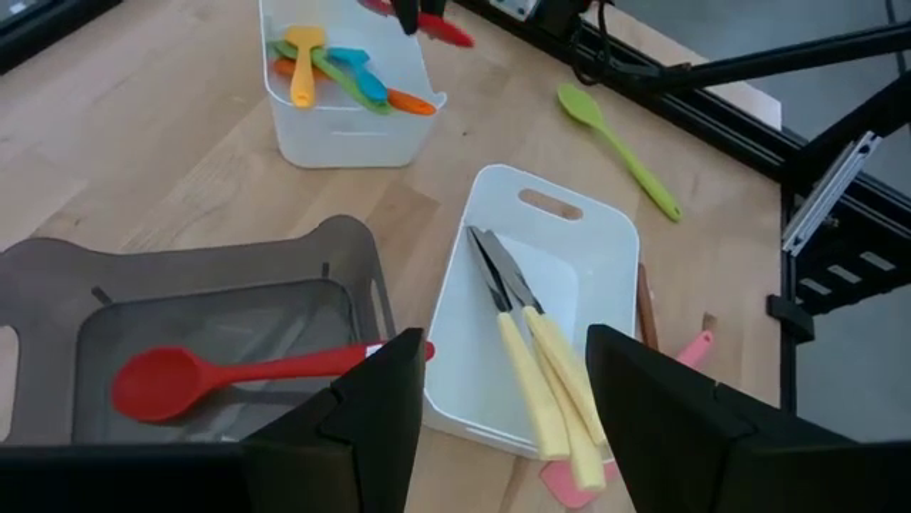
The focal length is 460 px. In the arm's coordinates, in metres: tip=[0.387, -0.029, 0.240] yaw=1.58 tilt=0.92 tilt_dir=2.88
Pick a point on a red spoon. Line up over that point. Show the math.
Red spoon: pixel (165, 378)
Going straight down, the gripper lands at: (356, 461)
Offset right in the picture ≈ -0.123 m
Offset up in the picture ≈ 0.039 m
Picture right, in the arm's axes = (cos(yaw), sin(yaw)) = (cos(1.58), sin(1.58)) = (-0.009, 1.000)
Picture up, in the arm's axes = (-sin(yaw), cos(yaw)) = (-1.000, -0.009)
Move = offset right × picture right + offset up × picture up = -0.123 × (-0.009, 1.000) + 0.039 × (-1.000, -0.009) = (-0.038, -0.123) m
Goal = tip + move = (0.387, -0.029) + (-0.038, -0.123) = (0.349, -0.152) m
Length of the move = √((-0.038)² + (-0.123)²) = 0.129 m
Lined up before moving (within 0.02 m)? 0.129 ≥ 0.02, so no
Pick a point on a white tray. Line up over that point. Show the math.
White tray: pixel (577, 255)
Going straight down, the gripper lands at: (356, 461)
Offset right in the picture ≈ 0.175 m
Offset up in the picture ≈ 0.176 m
Picture right, in the arm's axes = (cos(yaw), sin(yaw)) = (cos(1.58), sin(1.58)) = (-0.009, 1.000)
Picture up, in the arm's axes = (-sin(yaw), cos(yaw)) = (-1.000, -0.009)
Move = offset right × picture right + offset up × picture up = 0.175 × (-0.009, 1.000) + 0.176 × (-1.000, -0.009) = (-0.178, 0.173) m
Goal = tip + move = (0.387, -0.029) + (-0.178, 0.173) = (0.209, 0.144) m
Length of the move = √((-0.178)² + 0.173²) = 0.248 m
Lined up before moving (within 0.02 m)? 0.248 ≥ 0.02, so no
